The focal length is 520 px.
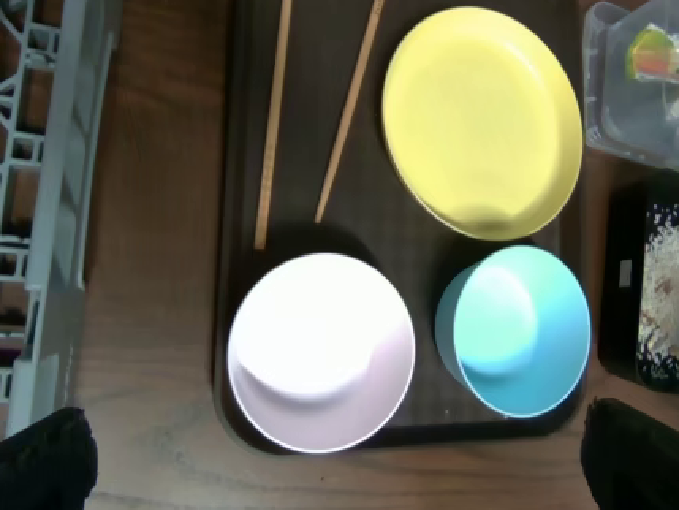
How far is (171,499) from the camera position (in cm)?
32.2

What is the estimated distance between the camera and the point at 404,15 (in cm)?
40.0

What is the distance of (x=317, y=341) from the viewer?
0.353m

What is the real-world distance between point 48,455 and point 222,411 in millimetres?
263

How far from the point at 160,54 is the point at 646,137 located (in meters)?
0.410

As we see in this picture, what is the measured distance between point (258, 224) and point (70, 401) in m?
0.158

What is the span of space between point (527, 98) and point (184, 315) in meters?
0.327

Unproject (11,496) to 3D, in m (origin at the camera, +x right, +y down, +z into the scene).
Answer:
(-0.047, 0.034, 0.072)

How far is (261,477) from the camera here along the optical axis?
0.342m

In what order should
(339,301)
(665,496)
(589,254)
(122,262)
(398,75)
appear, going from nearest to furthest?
1. (665,496)
2. (122,262)
3. (339,301)
4. (398,75)
5. (589,254)

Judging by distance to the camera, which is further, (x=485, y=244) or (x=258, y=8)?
(x=485, y=244)

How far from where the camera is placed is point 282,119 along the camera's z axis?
0.360 metres

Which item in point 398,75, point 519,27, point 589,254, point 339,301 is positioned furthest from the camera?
point 589,254

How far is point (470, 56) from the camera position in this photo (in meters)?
0.417

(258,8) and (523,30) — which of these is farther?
(523,30)

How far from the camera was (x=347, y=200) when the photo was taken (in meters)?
0.373

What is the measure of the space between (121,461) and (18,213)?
6.34 inches

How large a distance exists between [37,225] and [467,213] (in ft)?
0.983

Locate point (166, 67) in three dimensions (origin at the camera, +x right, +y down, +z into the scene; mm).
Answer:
(-114, -124, 336)

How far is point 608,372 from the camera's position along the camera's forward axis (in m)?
0.456

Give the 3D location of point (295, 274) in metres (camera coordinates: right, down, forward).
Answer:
(-0.028, 0.012, 0.323)

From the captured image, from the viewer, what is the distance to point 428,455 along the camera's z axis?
0.388m
